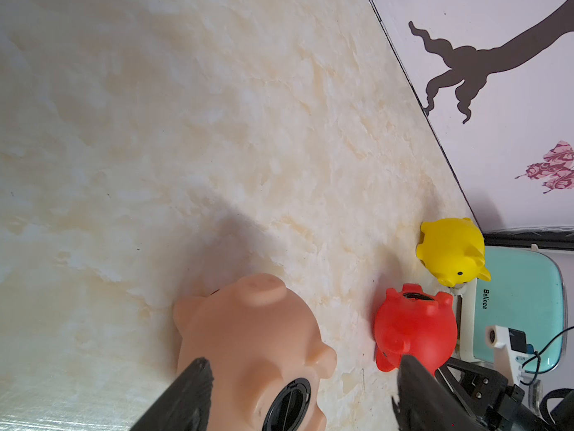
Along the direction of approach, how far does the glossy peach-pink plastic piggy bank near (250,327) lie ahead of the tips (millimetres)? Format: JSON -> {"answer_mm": 62}
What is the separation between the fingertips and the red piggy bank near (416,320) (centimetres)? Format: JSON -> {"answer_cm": 31.5}
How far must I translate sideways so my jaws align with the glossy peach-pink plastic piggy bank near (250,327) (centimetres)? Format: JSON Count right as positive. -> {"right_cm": -3.1}
